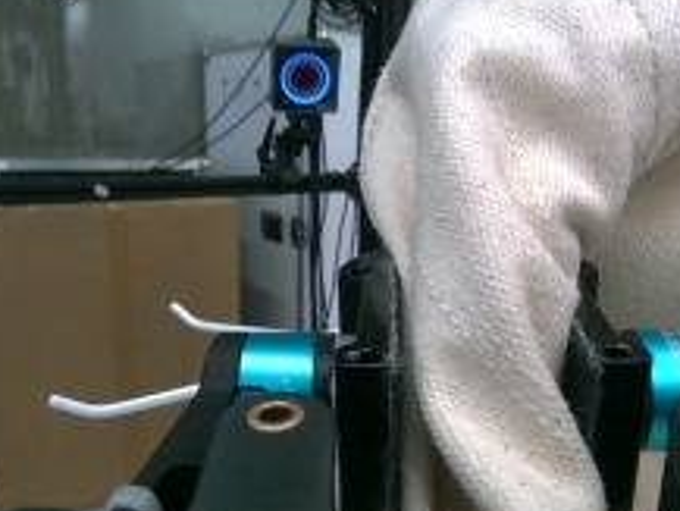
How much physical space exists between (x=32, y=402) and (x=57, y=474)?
0.22 metres

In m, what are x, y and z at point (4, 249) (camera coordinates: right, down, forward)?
(-0.862, -0.014, 1.830)

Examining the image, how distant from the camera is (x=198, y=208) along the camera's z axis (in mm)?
2063

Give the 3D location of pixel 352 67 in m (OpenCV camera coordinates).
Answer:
(0.031, -0.408, 1.498)

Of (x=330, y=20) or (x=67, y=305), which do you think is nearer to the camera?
(x=330, y=20)

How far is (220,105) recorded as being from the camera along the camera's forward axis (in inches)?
103.41

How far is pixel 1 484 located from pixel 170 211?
878 millimetres

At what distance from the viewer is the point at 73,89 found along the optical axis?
2.67m

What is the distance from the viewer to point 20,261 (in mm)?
1847

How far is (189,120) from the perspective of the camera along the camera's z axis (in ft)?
9.41

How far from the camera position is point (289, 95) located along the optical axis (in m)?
1.28

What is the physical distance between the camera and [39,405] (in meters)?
1.91

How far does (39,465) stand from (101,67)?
1.51m

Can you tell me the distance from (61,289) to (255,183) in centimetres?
79.3

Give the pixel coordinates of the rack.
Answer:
[117,405]

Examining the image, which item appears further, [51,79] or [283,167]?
[51,79]

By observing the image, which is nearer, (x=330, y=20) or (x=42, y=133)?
(x=330, y=20)

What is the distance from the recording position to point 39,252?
1860mm
